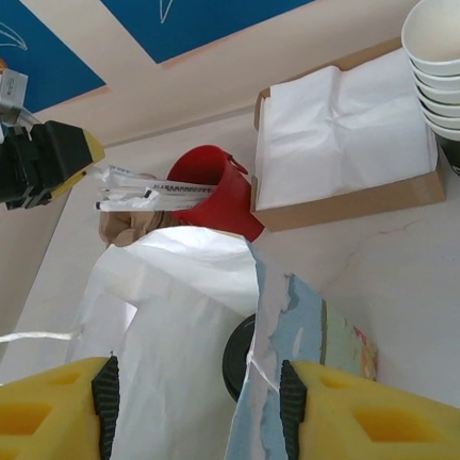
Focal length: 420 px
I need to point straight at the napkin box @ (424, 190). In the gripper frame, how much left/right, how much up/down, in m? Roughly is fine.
0.23 m right, then 0.09 m down.

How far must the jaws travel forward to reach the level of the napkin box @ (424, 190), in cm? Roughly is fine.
33 cm.

